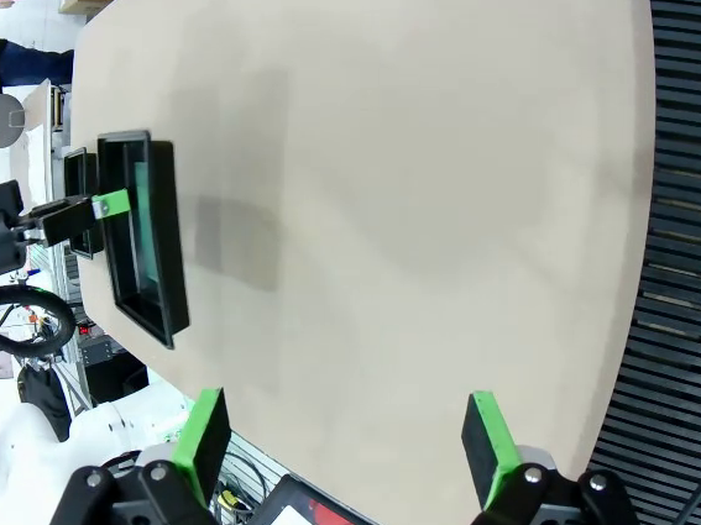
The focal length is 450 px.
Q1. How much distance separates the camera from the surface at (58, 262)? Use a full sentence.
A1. Looking through the camera, the surface at (58, 262) is about 154.5 cm away.

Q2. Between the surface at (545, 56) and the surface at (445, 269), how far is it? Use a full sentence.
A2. The Euclidean distance from the surface at (445, 269) to the surface at (545, 56) measures 15.0 cm.

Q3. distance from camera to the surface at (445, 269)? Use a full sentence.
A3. By my estimate, the surface at (445, 269) is 28.6 cm from the camera.

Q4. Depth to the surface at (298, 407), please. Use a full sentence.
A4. The surface at (298, 407) is at a depth of 40.9 cm.

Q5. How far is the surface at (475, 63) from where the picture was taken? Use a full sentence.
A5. The distance from the camera to the surface at (475, 63) is 24.7 cm.

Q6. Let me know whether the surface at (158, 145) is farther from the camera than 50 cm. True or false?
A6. false

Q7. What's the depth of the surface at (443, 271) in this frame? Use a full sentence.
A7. The surface at (443, 271) appears at a camera distance of 28.8 cm.

